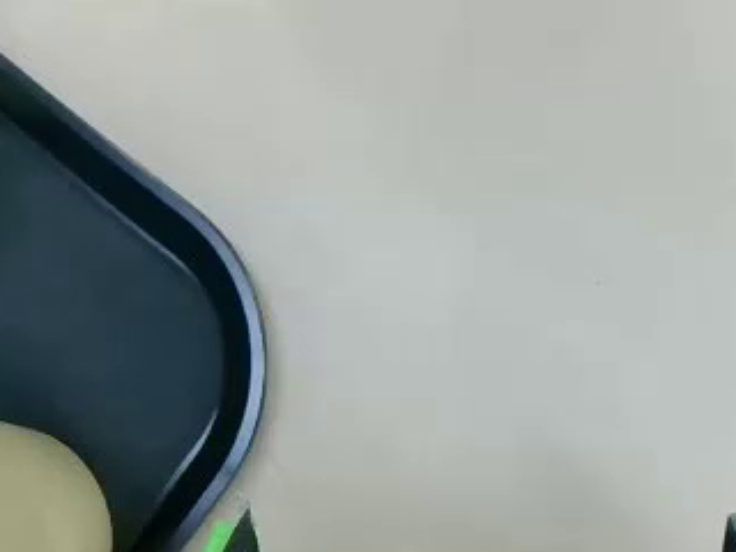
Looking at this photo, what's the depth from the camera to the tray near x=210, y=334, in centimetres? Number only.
24.9
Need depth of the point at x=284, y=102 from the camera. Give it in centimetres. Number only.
26.8
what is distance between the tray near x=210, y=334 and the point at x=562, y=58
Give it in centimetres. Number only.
14.7
